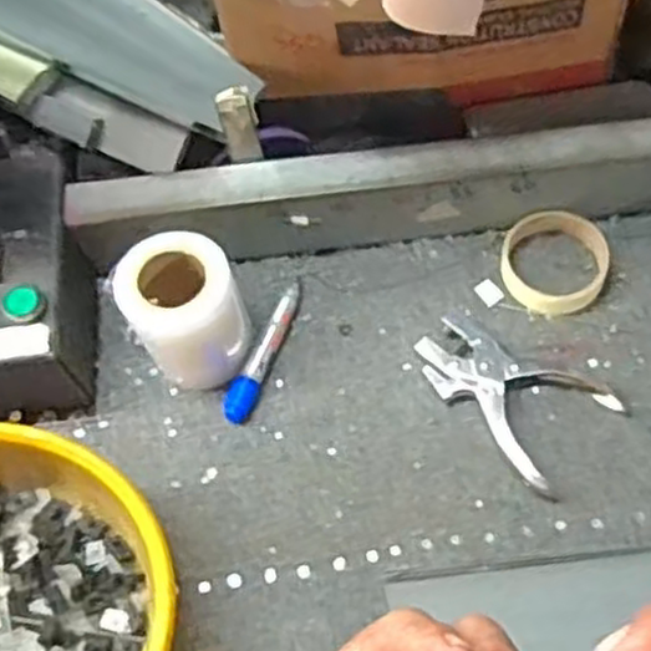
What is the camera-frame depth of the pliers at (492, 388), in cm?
69.3
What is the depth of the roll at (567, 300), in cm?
74.3
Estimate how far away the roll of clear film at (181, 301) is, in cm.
66.8
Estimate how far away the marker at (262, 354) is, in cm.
70.8
